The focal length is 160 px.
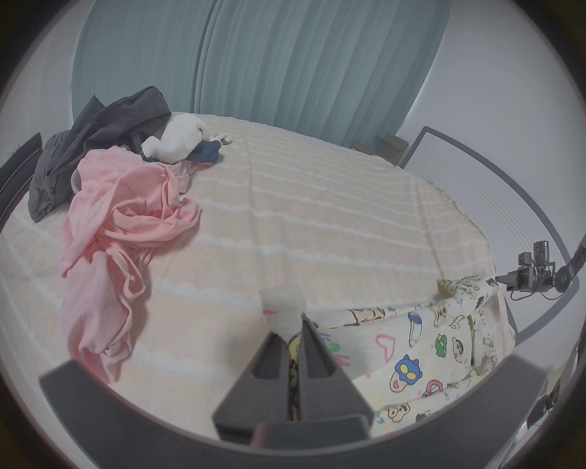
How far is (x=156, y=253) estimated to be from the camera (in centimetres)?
16.3

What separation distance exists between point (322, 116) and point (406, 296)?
4.460 feet

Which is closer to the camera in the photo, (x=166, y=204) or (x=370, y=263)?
(x=166, y=204)

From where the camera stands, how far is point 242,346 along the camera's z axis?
131mm

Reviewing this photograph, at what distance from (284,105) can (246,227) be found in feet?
4.034

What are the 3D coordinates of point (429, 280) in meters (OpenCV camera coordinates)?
(0.313, 0.105, 0.282)

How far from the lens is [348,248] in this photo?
0.275 metres

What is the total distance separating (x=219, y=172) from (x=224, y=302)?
29.1cm

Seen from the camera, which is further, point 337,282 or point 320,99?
point 320,99

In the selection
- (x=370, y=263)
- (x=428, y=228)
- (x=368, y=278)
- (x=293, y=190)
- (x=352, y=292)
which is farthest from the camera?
(x=428, y=228)

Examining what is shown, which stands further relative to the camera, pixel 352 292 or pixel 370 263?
pixel 370 263

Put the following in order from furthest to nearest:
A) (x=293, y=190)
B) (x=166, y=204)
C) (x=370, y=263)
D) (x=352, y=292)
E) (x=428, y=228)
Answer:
(x=428, y=228) → (x=293, y=190) → (x=370, y=263) → (x=352, y=292) → (x=166, y=204)

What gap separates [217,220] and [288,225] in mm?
116

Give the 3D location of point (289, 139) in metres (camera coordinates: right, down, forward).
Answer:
(-0.016, -0.477, 0.722)

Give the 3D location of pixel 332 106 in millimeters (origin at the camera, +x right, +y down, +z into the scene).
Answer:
(319, -1021, 1023)

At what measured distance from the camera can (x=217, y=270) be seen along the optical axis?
0.584 ft

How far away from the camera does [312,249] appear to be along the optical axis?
0.808 feet

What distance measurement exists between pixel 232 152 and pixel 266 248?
0.356 metres

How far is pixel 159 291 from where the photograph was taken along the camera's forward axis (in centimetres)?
13.7

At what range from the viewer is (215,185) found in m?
0.289

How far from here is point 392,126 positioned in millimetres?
1180

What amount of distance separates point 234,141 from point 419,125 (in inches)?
57.76

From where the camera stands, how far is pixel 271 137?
65.6 cm
